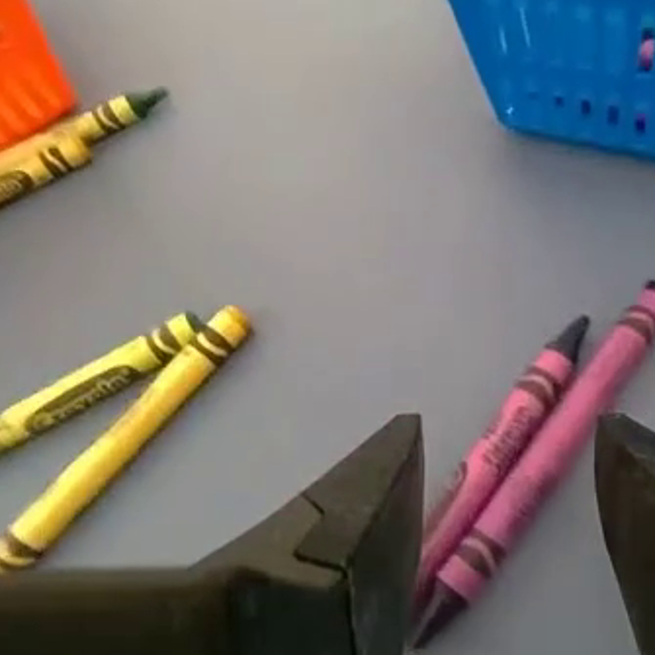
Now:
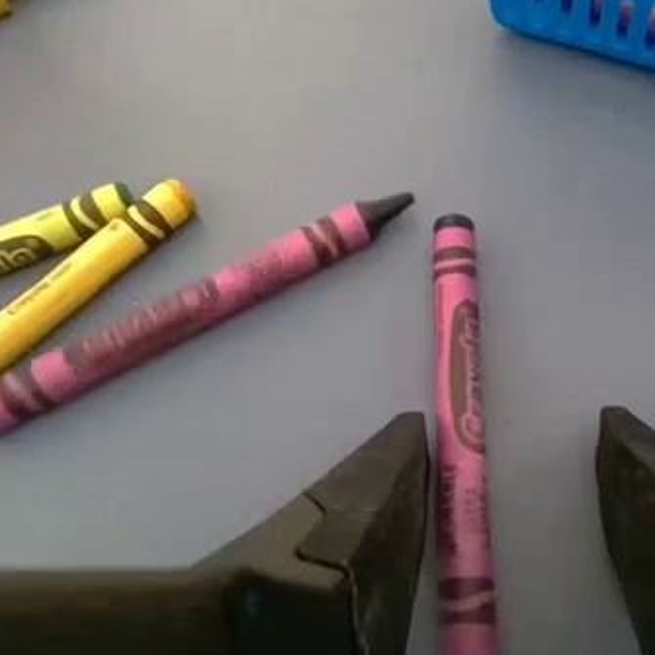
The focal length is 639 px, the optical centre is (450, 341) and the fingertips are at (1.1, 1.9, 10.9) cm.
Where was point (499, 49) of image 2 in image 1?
[506, 147]
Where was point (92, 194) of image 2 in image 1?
[168, 325]
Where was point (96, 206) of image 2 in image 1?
[172, 334]
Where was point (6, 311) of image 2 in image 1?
[110, 431]
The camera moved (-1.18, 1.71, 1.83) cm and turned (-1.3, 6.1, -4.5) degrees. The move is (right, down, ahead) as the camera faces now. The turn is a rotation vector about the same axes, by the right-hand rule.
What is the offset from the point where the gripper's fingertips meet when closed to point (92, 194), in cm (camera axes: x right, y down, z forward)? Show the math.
Same point in image 1: (168, 325)
Lens distortion: small
Without the rotation = (168, 325) rotated by (1.3, -6.1, 4.5) degrees = (85, 283)
Disparity in y = 283 − 194 = 89 px
Pixels from centre = 283 − 341 = -58 px
Depth = (focal length × move down − pixels from centre × move ahead) / disparity = (639 × 1.71 − (-58) × 1.83) / 89 = (1092.69 − (-106.14)) / 89 = 1198.83 / 89 = 13.5 cm
Right of the camera = (x − centre x) × depth / focal length = (92 − 450) × 13.5 / 639 = -7.6 cm
Down from the camera = (y − centre y) × depth / focal length = (194 − 341) × 13.5 / 639 = -3.1 cm
Offset = (right, down, depth) − fingertips = (-7.6, -3.1, 13.5) − (1.1, 1.9, 10.9) = (-8.7, -5.0, 2.6) cm
Would the fingertips close on that exact spot? no
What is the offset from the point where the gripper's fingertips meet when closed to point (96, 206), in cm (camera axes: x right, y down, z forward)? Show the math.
Same point in image 1: (172, 334)
Lens distortion: small
Without the rotation = (172, 334) rotated by (1.3, -6.1, 4.5) degrees = (89, 293)
Disparity in y = 293 − 206 = 87 px
Pixels from centre = 293 − 341 = -48 px
Depth = (focal length × move down − pixels from centre × move ahead) / disparity = (639 × 1.71 − (-48) × 1.83) / 87 = (1092.69 − (-87.84)) / 87 = 1180.53 / 87 = 13.6 cm
Right of the camera = (x − centre x) × depth / focal length = (96 − 450) × 13.6 / 639 = -7.5 cm
Down from the camera = (y − centre y) × depth / focal length = (206 − 341) × 13.6 / 639 = -2.9 cm
Offset = (right, down, depth) − fingertips = (-7.5, -2.9, 13.6) − (1.1, 1.9, 10.9) = (-8.6, -4.8, 2.7) cm
Would the fingertips close on that exact spot? no
